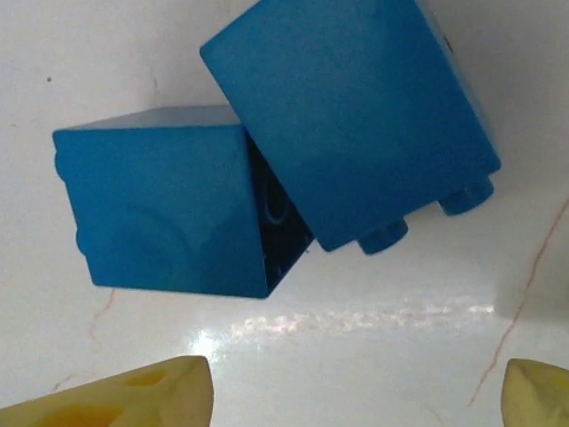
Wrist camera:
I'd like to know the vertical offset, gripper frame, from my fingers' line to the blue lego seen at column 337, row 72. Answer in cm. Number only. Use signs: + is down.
-6.1
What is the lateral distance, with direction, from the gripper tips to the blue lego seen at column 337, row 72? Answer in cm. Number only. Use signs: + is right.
-0.3
